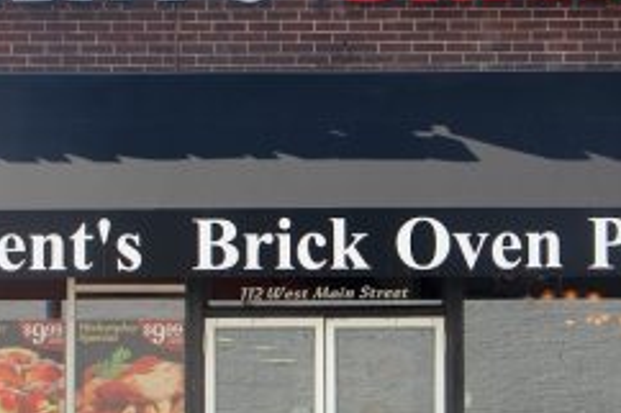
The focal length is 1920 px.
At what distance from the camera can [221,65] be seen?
12.8 m

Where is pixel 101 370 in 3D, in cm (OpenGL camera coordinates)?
(-138, -109, -1279)

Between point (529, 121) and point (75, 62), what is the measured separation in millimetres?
3049

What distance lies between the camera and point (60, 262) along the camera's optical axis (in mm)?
11723

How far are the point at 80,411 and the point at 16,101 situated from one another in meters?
2.08

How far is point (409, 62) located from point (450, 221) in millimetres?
1560

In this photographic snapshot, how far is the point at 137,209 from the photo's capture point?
38.5ft

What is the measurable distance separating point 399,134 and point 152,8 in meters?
1.96

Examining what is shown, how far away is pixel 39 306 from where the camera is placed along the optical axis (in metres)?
12.8

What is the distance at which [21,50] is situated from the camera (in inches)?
507

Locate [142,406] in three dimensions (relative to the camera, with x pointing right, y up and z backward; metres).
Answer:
(-1.11, -1.32, -12.78)

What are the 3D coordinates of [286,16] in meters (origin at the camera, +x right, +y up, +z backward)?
(-0.16, 1.26, -12.81)

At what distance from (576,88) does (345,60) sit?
1541 millimetres

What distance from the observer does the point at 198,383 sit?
502 inches

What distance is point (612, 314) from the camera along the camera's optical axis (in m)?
12.6

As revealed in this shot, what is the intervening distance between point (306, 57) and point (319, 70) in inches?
5.0

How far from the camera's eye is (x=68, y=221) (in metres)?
11.7

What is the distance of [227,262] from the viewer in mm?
11624
